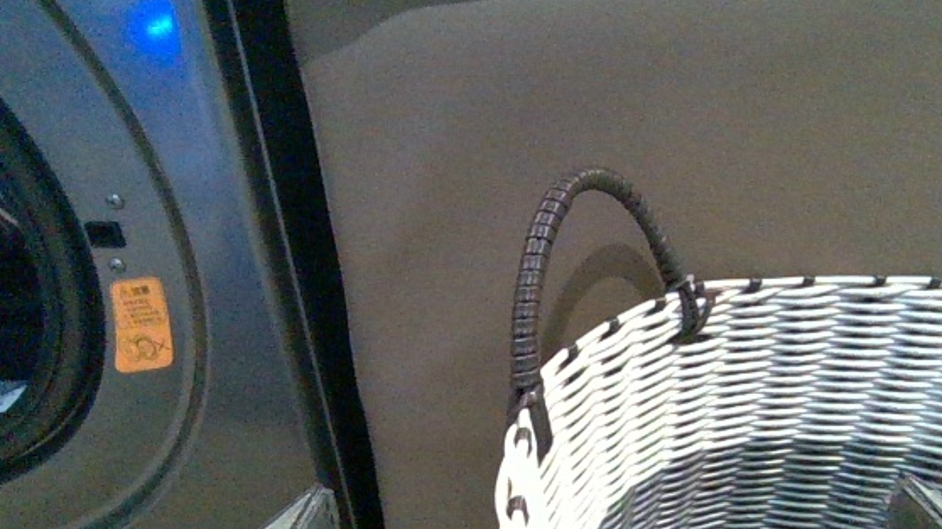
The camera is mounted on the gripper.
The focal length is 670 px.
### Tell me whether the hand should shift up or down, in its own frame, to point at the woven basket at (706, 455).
down

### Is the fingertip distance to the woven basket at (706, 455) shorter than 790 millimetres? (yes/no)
yes

